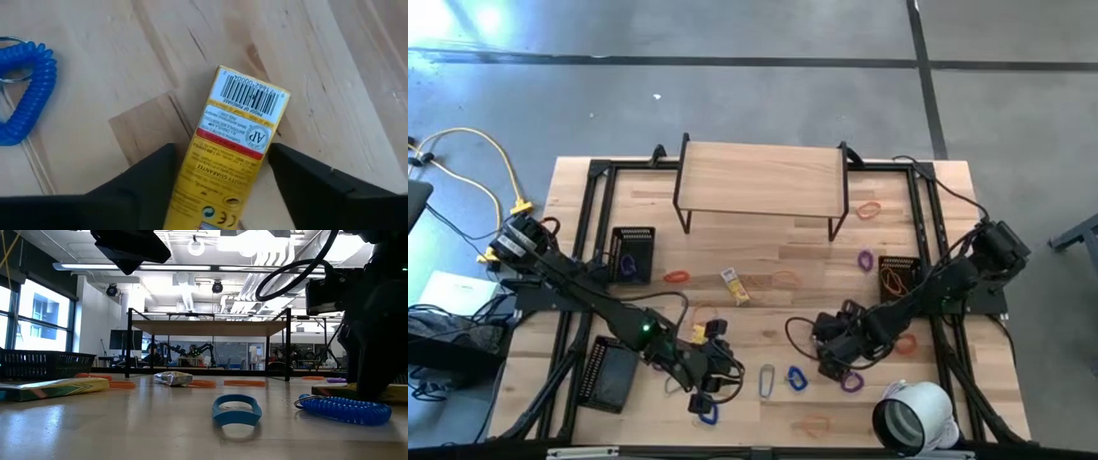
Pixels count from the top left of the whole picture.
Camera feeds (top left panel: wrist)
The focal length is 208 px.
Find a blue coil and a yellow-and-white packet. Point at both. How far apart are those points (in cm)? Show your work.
Blue coil: at (40, 87), depth ≈ 9.2 cm
Yellow-and-white packet: at (239, 137), depth ≈ 8.3 cm
Offset across the image ≈ 9.0 cm
Depth offset = 9.2 - 8.3 = 0.9 cm
Straight-line distance = √(offset across the image² + depth offset²) = √(9.0² + 0.9²) = 9.0 cm
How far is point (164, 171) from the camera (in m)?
0.081
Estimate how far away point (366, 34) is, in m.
0.093
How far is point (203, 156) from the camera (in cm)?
8.4
